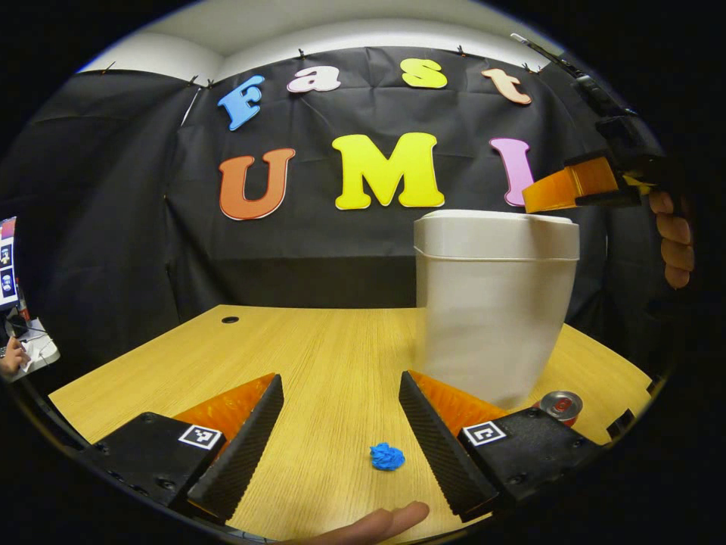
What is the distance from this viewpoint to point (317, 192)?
2.312ft

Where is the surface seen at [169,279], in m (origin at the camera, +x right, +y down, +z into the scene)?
(-0.723, 0.022, 0.695)

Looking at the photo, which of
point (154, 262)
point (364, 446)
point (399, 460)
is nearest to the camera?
point (399, 460)

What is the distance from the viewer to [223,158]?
675 millimetres

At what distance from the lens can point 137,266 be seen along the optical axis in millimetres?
557

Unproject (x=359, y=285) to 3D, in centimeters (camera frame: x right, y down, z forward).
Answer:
(-1.0, 4.6, 73.6)

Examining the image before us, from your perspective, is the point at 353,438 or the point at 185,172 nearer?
the point at 353,438

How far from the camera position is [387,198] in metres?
0.71

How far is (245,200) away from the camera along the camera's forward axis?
0.70 metres

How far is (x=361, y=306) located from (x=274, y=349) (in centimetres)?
34.5

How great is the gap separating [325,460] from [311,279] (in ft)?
1.96

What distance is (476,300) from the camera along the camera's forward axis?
0.709 feet

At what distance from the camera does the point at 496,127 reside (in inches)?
24.76

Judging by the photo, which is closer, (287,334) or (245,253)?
(287,334)

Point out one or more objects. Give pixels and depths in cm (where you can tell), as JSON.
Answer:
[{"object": "blue crumpled paper", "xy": [386, 456], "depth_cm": 18.3}, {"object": "wooden desk", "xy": [316, 356], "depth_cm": 43.6}, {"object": "pop can", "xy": [562, 405]}, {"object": "white garbage bin", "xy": [493, 303], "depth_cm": 21.4}]

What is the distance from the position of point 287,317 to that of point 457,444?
640 millimetres

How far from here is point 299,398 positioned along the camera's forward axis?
0.30 meters

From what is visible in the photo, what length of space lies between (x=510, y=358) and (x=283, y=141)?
0.88 metres
